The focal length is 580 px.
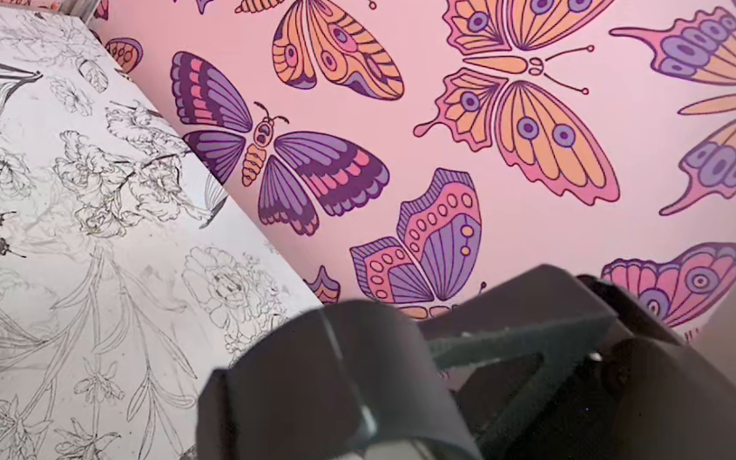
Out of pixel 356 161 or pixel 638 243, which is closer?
pixel 638 243

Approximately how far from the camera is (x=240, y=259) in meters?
0.650

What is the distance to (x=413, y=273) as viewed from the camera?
0.722 meters

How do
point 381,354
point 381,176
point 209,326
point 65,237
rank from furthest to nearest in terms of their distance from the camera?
point 381,176 → point 209,326 → point 65,237 → point 381,354

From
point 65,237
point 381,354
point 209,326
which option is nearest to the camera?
point 381,354

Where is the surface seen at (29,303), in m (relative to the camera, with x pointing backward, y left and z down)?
(-0.396, 0.251, 0.053)

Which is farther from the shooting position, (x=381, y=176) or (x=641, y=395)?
(x=381, y=176)

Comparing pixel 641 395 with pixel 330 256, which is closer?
pixel 641 395

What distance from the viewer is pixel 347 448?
0.251ft

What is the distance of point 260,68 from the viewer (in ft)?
2.372

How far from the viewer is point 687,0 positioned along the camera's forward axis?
593mm

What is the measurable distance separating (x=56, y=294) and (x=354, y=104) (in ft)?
1.323

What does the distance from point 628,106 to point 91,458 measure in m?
0.550

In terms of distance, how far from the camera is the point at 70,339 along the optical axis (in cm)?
40.7

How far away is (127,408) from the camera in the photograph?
0.411m

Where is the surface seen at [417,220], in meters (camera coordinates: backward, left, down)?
(-0.707, -0.048, -0.012)

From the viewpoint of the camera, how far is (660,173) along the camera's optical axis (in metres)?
0.631

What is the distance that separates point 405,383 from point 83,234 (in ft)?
1.560

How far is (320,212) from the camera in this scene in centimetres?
73.9

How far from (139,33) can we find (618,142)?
591 mm

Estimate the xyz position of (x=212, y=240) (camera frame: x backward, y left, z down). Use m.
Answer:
(-0.630, 0.173, 0.012)

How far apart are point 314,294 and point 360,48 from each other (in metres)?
0.276

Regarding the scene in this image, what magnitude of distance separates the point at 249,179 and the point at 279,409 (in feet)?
2.286
